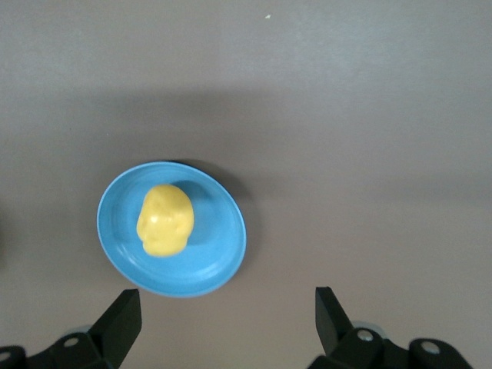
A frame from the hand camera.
1. Give me the range from the camera to the blue plate. Answer in centimeters. Format: JSON
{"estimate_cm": 41.5}
2. how wide is the blue plate, more than 10 centimeters? Format: JSON
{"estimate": true}
3. From this photo, how wide is the yellow potato, in centimeters? Format: JSON
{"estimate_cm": 6.6}
